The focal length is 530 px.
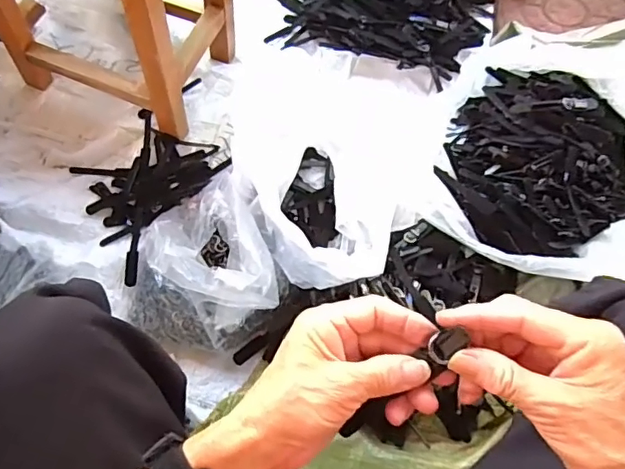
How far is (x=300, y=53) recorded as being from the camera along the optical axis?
926 mm

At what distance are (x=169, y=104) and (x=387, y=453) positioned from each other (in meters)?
0.552

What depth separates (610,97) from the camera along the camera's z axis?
820 millimetres

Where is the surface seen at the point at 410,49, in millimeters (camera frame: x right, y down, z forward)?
(157, -310, 890)

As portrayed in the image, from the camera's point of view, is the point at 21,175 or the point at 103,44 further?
the point at 103,44

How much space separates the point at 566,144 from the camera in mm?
773

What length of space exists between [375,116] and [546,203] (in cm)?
29.2

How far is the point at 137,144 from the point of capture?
0.827 metres

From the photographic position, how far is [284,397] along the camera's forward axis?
278 mm

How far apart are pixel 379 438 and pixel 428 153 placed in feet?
1.376

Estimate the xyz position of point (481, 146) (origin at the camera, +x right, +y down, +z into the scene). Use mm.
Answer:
(241, -132, 804)

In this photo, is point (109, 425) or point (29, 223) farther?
point (29, 223)

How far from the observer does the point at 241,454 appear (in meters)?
0.274

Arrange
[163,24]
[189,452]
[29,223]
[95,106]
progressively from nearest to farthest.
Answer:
[189,452] < [163,24] < [29,223] < [95,106]

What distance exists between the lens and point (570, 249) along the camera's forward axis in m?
0.775

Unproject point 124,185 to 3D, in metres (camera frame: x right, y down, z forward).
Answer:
(-0.300, -0.079, 0.797)

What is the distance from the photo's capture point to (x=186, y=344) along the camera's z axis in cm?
70.2

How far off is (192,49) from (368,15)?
0.319 m

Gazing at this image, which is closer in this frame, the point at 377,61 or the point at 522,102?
the point at 522,102

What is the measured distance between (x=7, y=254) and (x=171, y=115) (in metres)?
0.310

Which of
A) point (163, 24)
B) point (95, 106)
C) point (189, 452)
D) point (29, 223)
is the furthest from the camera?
point (95, 106)

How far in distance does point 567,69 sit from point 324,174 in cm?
39.8

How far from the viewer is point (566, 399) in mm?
274
